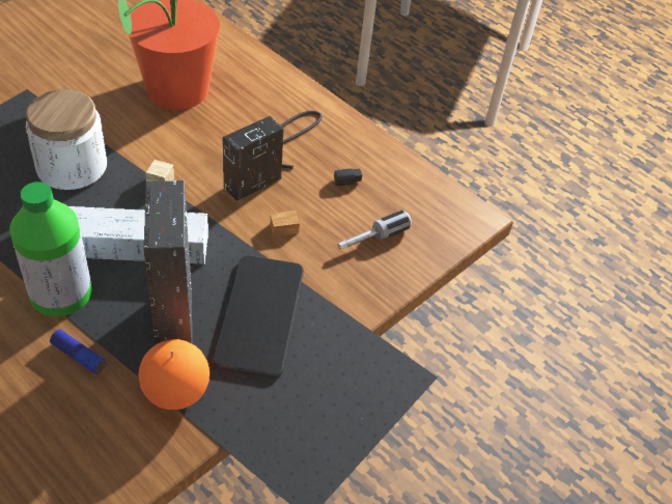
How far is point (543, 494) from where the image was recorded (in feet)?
5.723

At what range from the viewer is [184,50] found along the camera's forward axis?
1.121 m

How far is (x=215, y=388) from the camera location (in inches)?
36.53

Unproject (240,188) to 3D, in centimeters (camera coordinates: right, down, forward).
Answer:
(-11.8, -7.9, 109.3)

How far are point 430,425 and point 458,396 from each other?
96 mm

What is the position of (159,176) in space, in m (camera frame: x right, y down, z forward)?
(-0.218, -0.093, 1.087)

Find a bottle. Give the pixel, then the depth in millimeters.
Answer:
[50, 252], 891 millimeters

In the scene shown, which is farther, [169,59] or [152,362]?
[169,59]

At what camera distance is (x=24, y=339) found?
0.948 meters

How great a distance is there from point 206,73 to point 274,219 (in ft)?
0.825

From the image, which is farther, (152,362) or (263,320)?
(263,320)

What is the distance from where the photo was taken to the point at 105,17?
1334mm

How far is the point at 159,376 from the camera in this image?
2.830 feet

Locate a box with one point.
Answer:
(168, 260)

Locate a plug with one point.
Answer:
(347, 176)

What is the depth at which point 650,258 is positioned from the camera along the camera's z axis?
7.128 ft

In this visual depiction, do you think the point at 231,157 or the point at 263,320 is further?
the point at 231,157

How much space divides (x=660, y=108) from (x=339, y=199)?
172.9cm

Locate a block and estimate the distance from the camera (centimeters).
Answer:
(284,223), 106.5 centimeters

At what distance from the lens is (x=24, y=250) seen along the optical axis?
0.889m

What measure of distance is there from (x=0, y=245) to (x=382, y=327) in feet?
1.497
